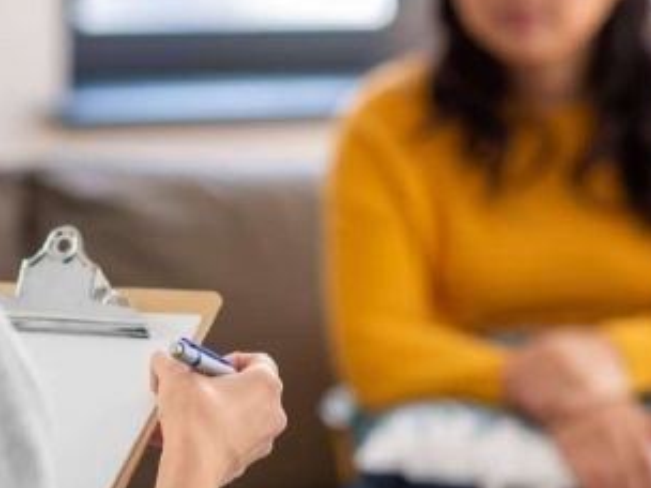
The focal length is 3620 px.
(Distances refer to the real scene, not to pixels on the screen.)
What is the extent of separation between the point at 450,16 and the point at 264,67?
45.2 inches

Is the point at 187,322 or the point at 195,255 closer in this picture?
the point at 187,322

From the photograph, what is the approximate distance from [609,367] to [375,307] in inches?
10.5

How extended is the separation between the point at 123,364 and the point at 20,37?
310 centimetres

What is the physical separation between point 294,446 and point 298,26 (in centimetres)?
123

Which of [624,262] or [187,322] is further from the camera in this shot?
[624,262]

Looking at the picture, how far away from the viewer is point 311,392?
425 cm

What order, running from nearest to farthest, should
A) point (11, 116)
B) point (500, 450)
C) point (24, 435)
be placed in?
point (24, 435) < point (500, 450) < point (11, 116)

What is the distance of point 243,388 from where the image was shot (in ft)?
5.29

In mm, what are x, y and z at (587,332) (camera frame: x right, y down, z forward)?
(281, 95, 3903)

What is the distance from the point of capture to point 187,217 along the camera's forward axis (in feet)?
14.0

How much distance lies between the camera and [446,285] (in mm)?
4030

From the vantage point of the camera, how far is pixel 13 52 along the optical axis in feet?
15.2

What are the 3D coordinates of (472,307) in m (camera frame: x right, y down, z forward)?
(0.16, 0.07, 4.01)

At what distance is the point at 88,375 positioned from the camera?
5.17 feet

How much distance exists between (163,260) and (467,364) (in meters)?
0.52

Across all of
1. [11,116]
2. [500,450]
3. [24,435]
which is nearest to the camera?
[24,435]

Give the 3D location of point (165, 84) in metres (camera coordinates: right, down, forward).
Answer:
(-0.23, -0.23, 5.11)

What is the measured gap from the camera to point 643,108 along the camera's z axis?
4.06 m

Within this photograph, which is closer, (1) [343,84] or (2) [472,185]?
(2) [472,185]

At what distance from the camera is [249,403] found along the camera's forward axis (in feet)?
5.27

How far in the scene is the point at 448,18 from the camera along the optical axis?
410 cm

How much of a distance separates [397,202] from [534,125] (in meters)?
0.18
